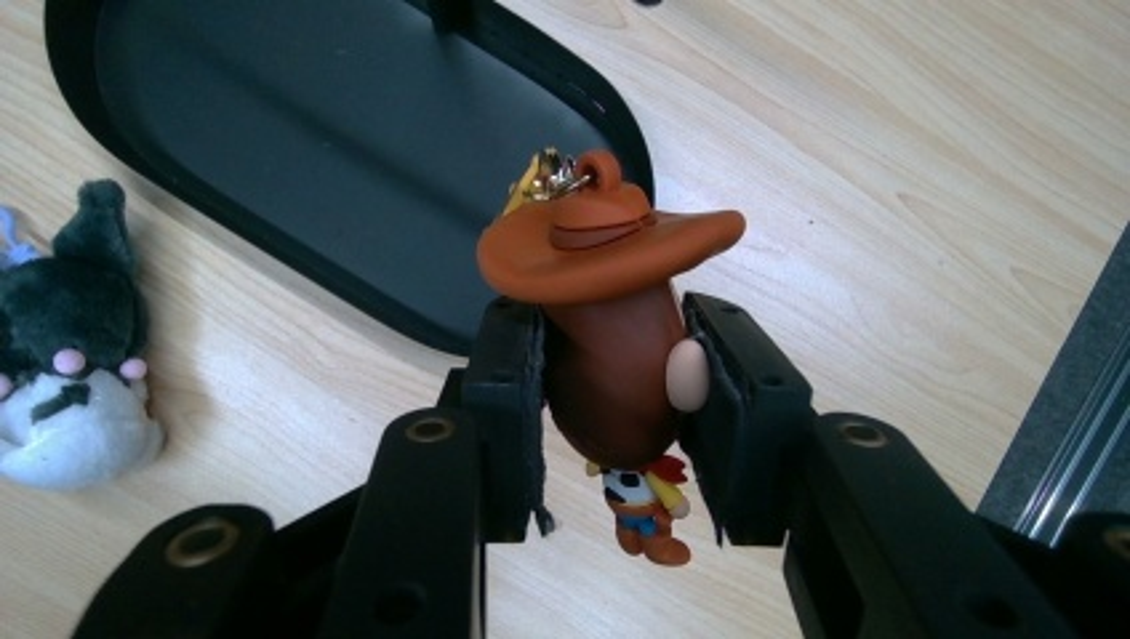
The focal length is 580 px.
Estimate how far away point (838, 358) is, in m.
0.305
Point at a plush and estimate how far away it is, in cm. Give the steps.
Location: (81, 432)
Opposite edges: (82, 185), (82, 485)
Size in pixels = 485 - 185 = 300 px
Actual size ≈ 13.1 cm
Distance = focal length × actual size / size in pixels = 580 × 13.1 / 300 = 25.3 cm
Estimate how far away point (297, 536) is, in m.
0.064
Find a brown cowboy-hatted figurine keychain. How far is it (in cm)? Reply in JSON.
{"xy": [582, 251], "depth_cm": 8.8}
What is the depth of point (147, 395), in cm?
28.2
